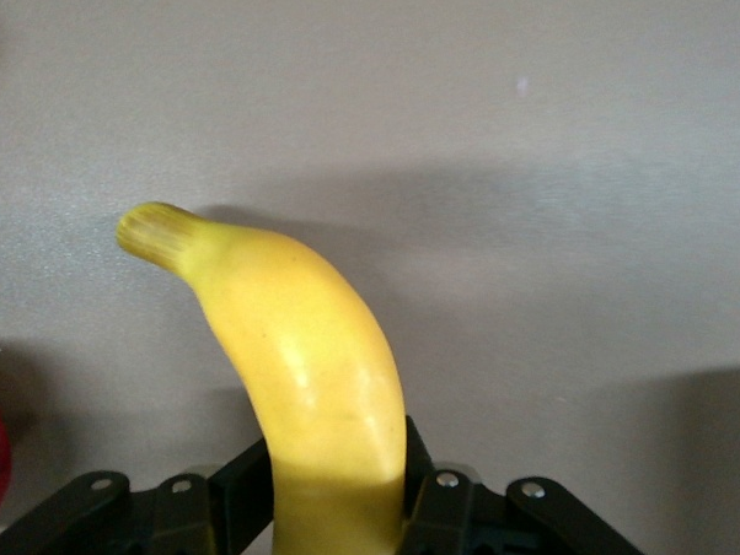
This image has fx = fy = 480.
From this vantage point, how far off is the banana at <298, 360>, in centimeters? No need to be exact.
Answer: About 11 cm.
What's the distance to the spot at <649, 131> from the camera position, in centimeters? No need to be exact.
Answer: The spot at <649, 131> sits about 18 cm away.
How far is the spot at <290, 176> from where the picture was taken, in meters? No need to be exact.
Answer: Roughly 0.17 m.
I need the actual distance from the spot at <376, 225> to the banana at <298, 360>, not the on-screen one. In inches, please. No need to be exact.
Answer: About 3 in.
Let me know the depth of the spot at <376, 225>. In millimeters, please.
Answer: The camera is 175 mm from the spot at <376, 225>.
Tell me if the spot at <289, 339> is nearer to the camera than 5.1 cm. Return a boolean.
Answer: False
